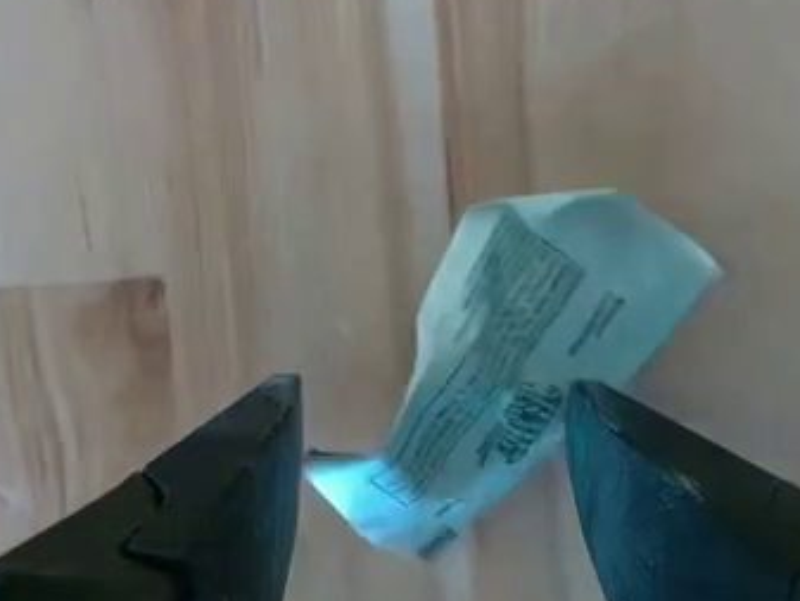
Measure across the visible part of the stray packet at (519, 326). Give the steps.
True size ≈ 6.2 cm
Endpoints: (347, 519), (633, 201)
Size in the image = √((633 - 347)² + (519 - 201)²) = 428 px
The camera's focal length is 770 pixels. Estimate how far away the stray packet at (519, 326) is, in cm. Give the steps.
Depth = focal length · true size / size in the image = 770 · 6.2 / 428 = 11.2 cm
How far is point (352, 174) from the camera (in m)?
0.117
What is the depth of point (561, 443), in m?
0.119
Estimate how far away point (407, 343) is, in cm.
11.9
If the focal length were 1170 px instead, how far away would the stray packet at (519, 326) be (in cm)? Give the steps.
Depth = focal length · true size / size in the image = 1170 · 6.2 / 428 = 16.9 cm
